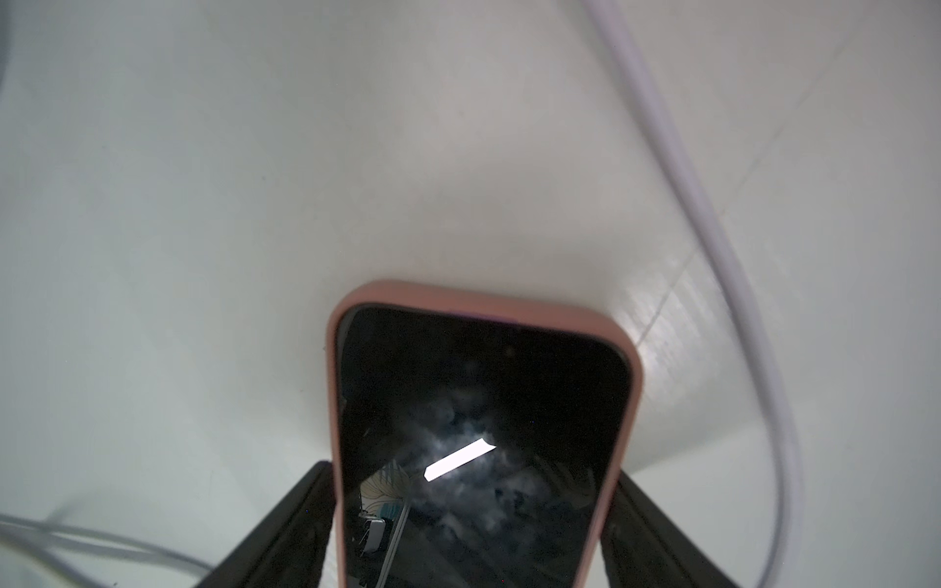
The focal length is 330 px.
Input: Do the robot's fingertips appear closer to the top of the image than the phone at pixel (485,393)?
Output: no
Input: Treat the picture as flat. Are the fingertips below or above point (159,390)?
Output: below
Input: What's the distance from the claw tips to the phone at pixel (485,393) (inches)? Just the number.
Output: 1.3
